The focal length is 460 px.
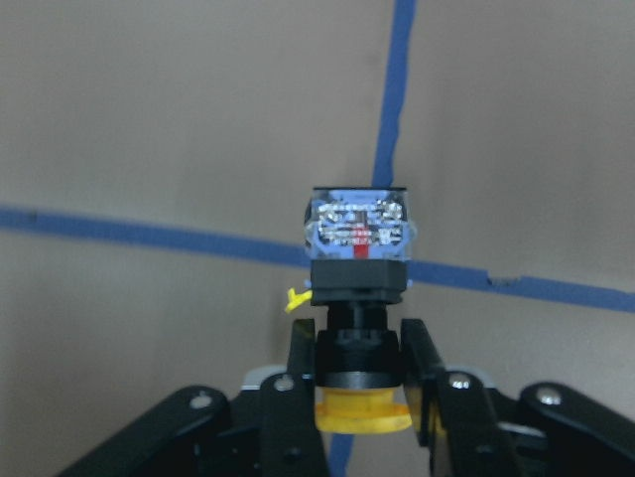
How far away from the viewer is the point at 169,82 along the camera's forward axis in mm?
188

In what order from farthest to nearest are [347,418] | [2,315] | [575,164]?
[575,164]
[2,315]
[347,418]

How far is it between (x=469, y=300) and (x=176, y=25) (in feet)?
0.560

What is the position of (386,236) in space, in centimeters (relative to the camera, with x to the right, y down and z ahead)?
(2.0, 0.0, 15.2)

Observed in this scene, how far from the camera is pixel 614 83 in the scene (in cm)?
21.5

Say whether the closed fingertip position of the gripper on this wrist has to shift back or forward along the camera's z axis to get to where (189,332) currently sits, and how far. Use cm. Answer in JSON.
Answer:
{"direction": "forward", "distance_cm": 2.6}

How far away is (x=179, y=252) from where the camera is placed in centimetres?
19.1

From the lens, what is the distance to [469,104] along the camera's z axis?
0.205 metres

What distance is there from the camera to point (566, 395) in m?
0.106

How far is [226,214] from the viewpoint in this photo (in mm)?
192

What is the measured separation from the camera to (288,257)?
19.7 centimetres

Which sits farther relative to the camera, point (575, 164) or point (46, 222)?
point (575, 164)

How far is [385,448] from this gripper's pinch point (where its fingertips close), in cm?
7.4

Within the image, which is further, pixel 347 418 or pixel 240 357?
pixel 240 357

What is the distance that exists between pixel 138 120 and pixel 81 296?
7.4 centimetres

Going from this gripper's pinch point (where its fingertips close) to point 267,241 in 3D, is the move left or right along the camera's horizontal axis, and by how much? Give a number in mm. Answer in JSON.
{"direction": "left", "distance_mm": 36}

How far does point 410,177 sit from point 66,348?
15.8cm

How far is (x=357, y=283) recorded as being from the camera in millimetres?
147

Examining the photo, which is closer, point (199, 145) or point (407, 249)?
point (407, 249)

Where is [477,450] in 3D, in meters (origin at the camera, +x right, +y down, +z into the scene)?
(0.027, 0.038, 0.081)

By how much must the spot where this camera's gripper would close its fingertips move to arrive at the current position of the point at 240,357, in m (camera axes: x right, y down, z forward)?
(-0.045, 0.009, 0.027)

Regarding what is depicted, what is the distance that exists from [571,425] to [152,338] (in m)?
0.149

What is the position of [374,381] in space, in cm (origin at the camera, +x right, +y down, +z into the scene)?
(1.5, 4.4, 14.1)

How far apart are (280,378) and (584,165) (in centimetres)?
17.7

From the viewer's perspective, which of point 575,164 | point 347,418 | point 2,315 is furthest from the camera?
point 575,164

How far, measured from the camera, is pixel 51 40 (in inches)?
7.14
